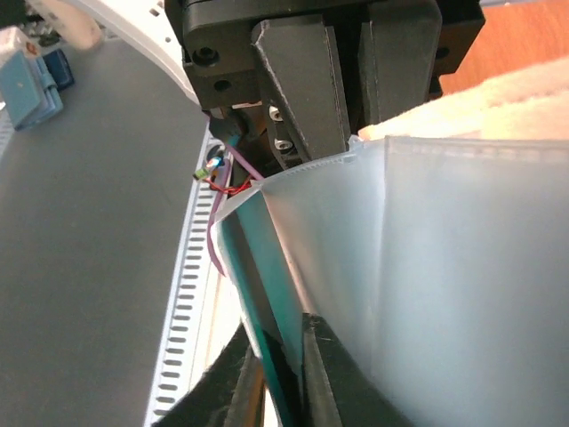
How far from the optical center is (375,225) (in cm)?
8.0

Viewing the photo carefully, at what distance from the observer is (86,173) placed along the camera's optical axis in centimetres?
48.3

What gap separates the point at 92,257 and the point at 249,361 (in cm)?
41.9

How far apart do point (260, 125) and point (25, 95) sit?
1.436 feet

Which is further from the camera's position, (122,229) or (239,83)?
(122,229)

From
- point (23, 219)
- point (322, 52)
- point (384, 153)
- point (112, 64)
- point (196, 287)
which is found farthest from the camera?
point (112, 64)

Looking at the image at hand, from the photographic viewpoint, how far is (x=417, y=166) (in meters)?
0.068

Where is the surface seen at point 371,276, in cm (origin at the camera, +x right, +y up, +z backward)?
(2.1, -1.5, -8.2)

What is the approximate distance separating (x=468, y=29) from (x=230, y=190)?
31.9cm

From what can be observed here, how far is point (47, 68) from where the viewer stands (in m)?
0.564

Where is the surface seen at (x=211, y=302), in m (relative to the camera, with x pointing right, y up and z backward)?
(-0.075, -0.097, -0.370)

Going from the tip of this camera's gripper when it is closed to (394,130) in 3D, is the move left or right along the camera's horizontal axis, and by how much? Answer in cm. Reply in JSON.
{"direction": "right", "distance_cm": 2.4}

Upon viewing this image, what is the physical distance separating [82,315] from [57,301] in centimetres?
4.2

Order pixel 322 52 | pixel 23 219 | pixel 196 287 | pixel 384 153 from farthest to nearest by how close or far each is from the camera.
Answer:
1. pixel 23 219
2. pixel 196 287
3. pixel 322 52
4. pixel 384 153

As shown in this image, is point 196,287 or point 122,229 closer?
point 196,287

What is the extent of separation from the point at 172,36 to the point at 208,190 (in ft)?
0.593

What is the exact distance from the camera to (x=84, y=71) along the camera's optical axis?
582 millimetres

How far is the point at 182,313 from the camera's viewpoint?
14.59 inches

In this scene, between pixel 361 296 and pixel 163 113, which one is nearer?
pixel 361 296

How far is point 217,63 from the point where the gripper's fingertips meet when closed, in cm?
8.4

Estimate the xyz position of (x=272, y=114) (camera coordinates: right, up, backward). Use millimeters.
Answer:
(-3, 33, -119)

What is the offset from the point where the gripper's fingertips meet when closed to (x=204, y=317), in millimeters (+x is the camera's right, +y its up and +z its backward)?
(-81, -77, -269)

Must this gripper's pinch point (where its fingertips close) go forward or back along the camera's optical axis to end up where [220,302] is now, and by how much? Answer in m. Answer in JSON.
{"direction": "forward", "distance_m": 0.273}

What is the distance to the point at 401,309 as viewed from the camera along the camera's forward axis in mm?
70

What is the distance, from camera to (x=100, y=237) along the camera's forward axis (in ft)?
1.419

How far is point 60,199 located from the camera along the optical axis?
18.55 inches
